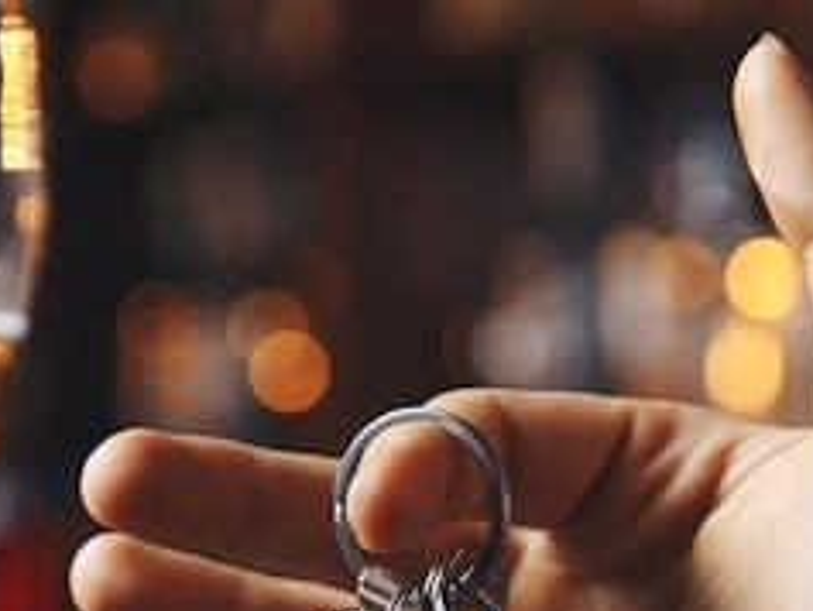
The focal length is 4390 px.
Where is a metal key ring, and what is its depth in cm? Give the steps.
Pixel: (492, 502)
Edge pixels: (337, 489), (505, 516)
Size in pixels = sqrt((505 - 337)^2 + (516 - 489)^2) = 170 px
True size ≈ 2.9 cm
Depth = focal length * true size / size in pixels = 4390 * 2.9 / 170 = 74.9 cm
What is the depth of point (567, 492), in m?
0.847
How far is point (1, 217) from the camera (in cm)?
82.9
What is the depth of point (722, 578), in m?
0.834
